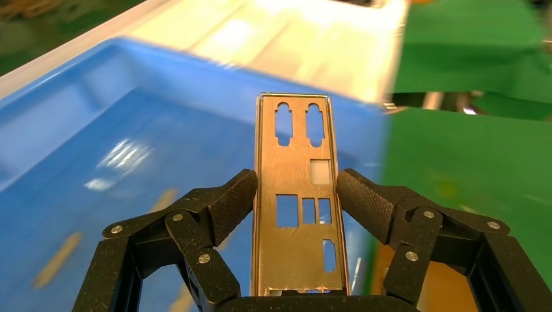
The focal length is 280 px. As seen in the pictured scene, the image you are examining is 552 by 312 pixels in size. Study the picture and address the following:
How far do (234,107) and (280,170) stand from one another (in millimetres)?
206

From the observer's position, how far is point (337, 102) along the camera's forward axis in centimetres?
29.4

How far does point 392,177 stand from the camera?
645mm

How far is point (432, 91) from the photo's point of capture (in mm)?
1218

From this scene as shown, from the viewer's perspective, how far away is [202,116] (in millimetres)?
361

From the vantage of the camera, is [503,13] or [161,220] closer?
[161,220]

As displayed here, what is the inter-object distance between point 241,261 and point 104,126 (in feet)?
0.785

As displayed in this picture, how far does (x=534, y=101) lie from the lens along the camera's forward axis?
1.078 m

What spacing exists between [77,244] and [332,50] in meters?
0.451

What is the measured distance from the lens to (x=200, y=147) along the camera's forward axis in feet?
1.085

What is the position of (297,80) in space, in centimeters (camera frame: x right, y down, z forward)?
(3.2, -12.1, 43.2)

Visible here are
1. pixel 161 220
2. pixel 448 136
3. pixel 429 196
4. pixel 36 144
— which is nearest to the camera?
pixel 161 220

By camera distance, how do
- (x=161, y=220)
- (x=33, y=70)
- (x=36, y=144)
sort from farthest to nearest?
(x=33, y=70) → (x=36, y=144) → (x=161, y=220)

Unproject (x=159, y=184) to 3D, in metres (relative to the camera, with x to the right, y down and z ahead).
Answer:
(-0.124, 0.027, 0.298)

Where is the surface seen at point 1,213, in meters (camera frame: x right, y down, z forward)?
(-0.264, 0.052, 0.270)

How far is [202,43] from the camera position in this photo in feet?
1.570

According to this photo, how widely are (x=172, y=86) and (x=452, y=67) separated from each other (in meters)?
1.165

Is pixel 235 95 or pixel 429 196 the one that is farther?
pixel 429 196

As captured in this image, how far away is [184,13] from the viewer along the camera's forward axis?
1.805 ft

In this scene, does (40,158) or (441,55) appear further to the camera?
(441,55)

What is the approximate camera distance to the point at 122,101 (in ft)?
1.219

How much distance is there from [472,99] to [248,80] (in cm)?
120.5

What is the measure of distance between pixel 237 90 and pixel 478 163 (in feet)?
1.986
